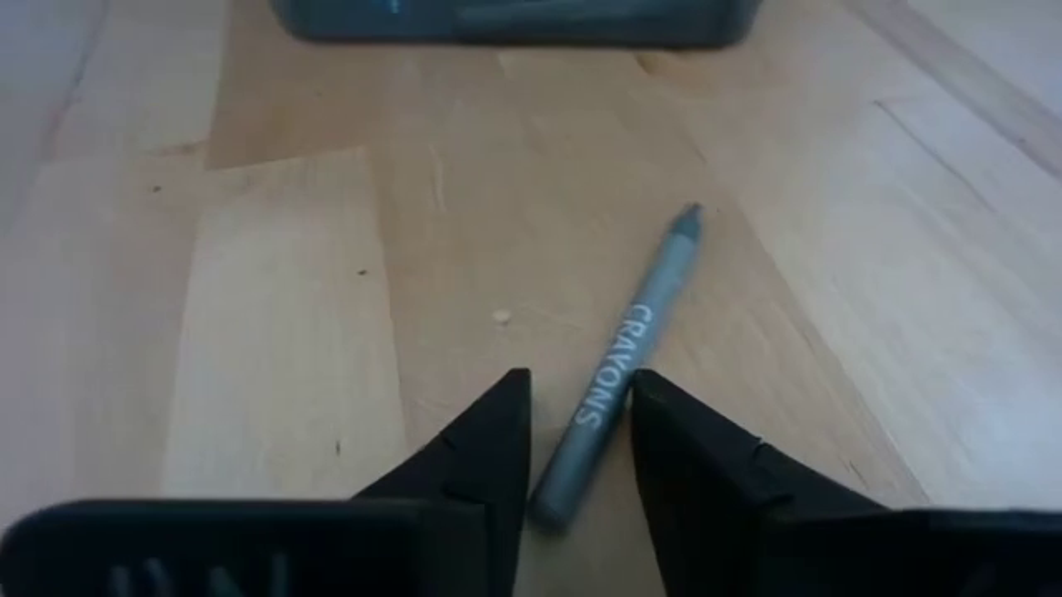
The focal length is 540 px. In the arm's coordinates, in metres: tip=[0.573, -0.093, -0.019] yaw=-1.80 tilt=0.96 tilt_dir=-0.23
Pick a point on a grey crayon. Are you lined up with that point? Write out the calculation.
Grey crayon: pixel (624, 367)
Where the gripper would land if lowered vertically: (585, 397)
Offset right in the picture ≈ 0.007 m
Offset up in the picture ≈ 0.002 m
Picture right, in the arm's axes = (cos(yaw), sin(yaw)) = (cos(-1.80), sin(-1.80)) = (-0.227, -0.974)
Picture up, in the arm's axes = (-sin(yaw), cos(yaw)) = (0.974, -0.227)
Move = offset right * picture right + offset up * picture up = 0.007 * (-0.227, -0.974) + 0.002 * (0.974, -0.227) = (0.000, -0.007) m
Goal = tip + move = (0.573, -0.093) + (0.000, -0.007) = (0.573, -0.100) m
Distance to move = sqrt(0.000^2 + (-0.007)^2) = 0.007 m
Lined up (within 0.02 m)? 0.007 < 0.02, so yes
